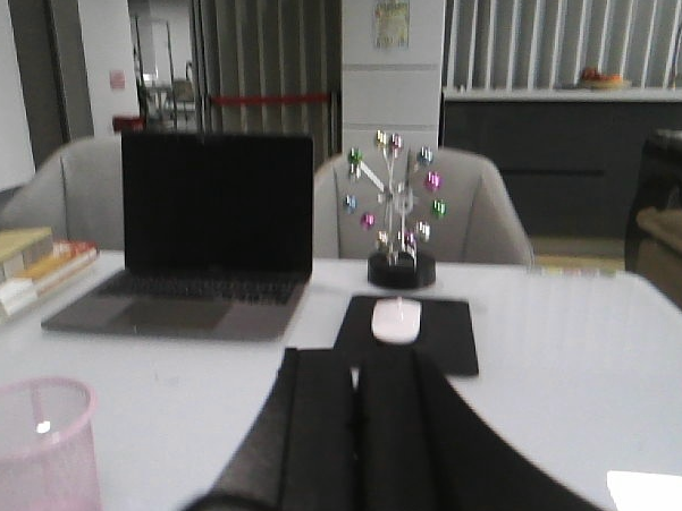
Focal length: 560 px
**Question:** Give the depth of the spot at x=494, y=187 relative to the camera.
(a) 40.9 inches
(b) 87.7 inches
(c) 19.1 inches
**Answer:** a

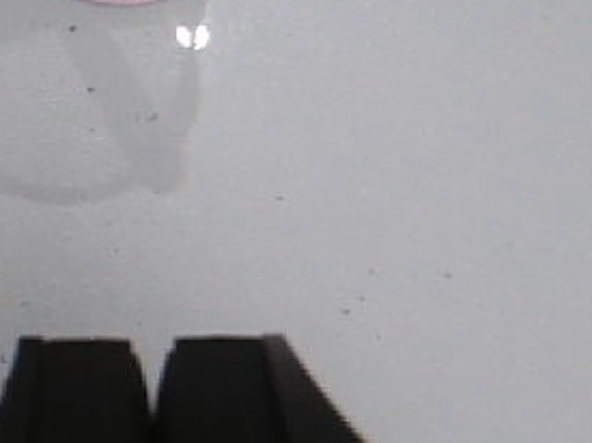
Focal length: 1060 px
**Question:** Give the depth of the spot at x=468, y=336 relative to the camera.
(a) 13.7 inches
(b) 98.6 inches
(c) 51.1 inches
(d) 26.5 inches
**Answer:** a

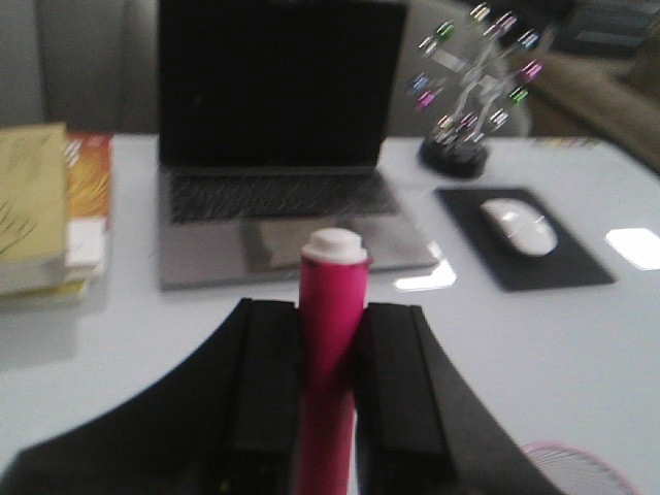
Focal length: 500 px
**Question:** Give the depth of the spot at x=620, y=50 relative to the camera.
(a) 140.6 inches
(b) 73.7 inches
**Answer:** b

